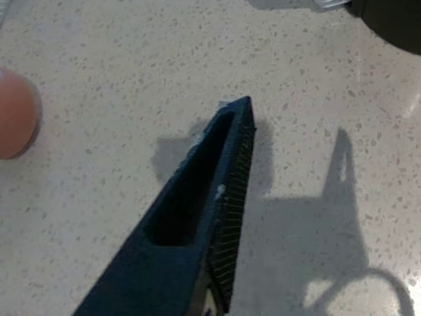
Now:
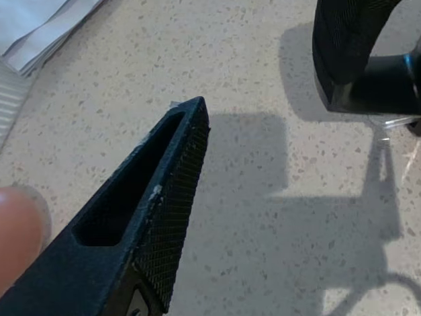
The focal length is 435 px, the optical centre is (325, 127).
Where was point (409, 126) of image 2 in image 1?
[346, 6]
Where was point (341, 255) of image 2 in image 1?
[292, 114]
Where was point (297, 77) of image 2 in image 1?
out of view
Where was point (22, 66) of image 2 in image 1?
out of view
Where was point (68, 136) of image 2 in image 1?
[51, 32]
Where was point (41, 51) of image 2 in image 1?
out of view
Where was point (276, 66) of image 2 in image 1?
out of view
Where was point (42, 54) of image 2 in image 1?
out of view
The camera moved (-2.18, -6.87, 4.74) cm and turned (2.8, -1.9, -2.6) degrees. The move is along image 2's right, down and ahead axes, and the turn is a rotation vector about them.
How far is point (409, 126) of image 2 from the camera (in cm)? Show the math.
Match in image 1: (346, 6)
Lens distortion: small
Corrected for the turn = (346, 6) rotated by (-2.8, 1.9, 2.6) degrees = (365, 30)
Parallax in y = 30 - 126 = -96 px
Pixels from centre = 30 - 127 = -97 px
Depth = (focal length * move down - pixels from centre * move ahead) / parallax = (435 * (-6.87) - (-97) * 4.74) / (-96) = (-2988.45 - (-459.78)) / (-96) = -2528.67 / (-96) = 26.3 cm
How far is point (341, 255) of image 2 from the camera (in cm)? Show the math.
Match in image 1: (292, 114)
Lens distortion: small
Corrected for the turn = (292, 114) rotated by (-2.8, 1.9, 2.6) degrees = (307, 134)
Parallax in y = 134 - 255 = -121 px
Pixels from centre = 134 - 127 = 7 px
Depth = (focal length * move down - pixels from centre * move ahead) / parallax = (435 * (-6.87) - 7 * 4.74) / (-121) = (-2988.45 - 33.18) / (-121) = -3021.63 / (-121) = 25.0 cm
